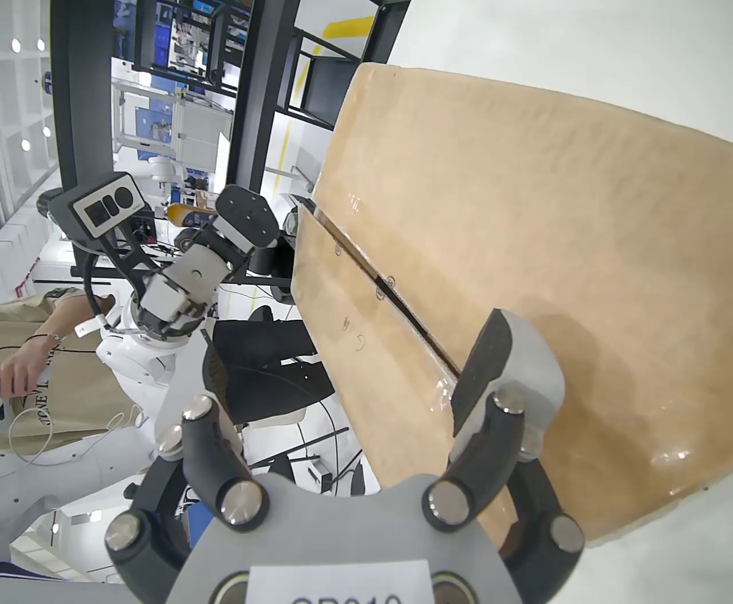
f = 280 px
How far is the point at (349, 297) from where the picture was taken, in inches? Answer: It's about 8.4in away.
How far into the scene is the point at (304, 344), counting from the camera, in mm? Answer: Depth: 852mm.
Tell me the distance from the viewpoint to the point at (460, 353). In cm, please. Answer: About 13.0cm from the camera.
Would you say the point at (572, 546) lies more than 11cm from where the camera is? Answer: No.
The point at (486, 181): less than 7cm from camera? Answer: No.
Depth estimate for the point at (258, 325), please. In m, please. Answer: The camera is 0.821m from the point at (258, 325).
